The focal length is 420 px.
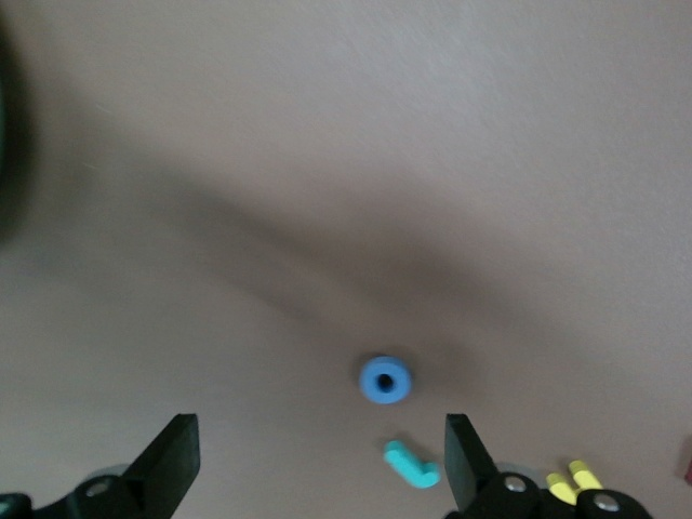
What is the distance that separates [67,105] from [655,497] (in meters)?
0.368

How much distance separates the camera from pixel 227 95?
0.192 metres

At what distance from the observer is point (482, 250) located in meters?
0.200

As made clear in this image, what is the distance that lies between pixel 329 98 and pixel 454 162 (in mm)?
64

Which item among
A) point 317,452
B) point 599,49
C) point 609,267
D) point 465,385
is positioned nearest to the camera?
point 599,49

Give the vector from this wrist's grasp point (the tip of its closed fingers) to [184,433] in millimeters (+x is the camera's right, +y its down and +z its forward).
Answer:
(-44, -7, -28)

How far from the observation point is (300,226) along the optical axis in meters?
0.207

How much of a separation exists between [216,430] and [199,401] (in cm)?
2.1

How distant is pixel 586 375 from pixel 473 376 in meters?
0.057

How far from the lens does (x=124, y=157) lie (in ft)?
0.674

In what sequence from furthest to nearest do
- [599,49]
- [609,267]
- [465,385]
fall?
[465,385] → [609,267] → [599,49]

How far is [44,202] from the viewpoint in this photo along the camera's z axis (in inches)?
8.52

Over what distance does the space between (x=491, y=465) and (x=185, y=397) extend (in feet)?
0.614

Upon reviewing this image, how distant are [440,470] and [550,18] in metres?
0.232

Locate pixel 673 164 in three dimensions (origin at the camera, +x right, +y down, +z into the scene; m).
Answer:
(0.141, -0.043, 0.181)

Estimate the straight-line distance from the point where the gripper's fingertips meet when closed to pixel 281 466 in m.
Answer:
0.109

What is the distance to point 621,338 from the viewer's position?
0.675 ft

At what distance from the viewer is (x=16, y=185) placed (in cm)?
21.5

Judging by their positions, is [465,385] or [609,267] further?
[465,385]

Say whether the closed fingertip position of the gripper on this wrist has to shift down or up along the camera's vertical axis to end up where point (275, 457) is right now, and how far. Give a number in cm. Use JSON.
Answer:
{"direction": "down", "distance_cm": 5.3}

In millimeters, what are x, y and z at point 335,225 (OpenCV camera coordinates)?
(-7, -19, 204)

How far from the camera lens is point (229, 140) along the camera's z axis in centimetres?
19.8

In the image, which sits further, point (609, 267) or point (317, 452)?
point (317, 452)

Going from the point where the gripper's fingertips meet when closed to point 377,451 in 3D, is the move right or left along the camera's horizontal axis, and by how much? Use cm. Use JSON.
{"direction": "right", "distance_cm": 2.7}

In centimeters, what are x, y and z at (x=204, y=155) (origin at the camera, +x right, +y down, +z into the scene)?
(-7.0, -5.3, 20.1)

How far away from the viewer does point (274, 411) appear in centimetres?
23.9

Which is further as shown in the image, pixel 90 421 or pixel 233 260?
pixel 90 421
